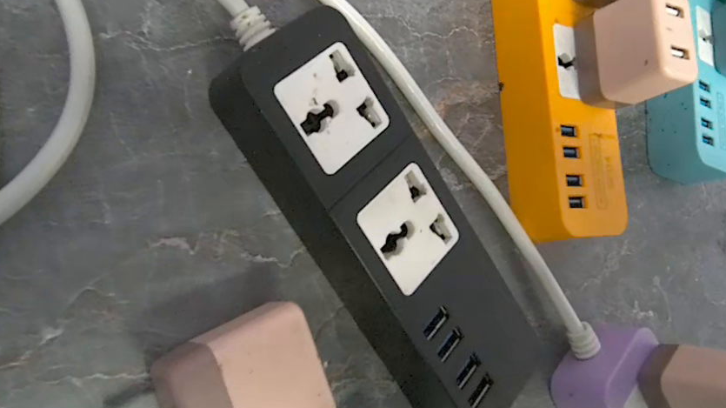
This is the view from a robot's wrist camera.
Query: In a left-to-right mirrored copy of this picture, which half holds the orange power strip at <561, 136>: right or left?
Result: left
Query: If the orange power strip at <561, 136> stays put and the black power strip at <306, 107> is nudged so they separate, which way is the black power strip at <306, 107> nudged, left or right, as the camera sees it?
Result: left
